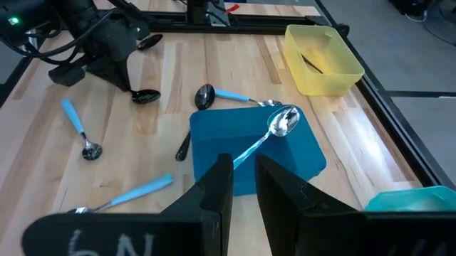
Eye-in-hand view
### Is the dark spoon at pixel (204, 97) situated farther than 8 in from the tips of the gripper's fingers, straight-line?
yes

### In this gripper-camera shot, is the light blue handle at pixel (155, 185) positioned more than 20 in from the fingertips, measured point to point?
no

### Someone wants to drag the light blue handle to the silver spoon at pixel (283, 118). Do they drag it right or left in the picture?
right

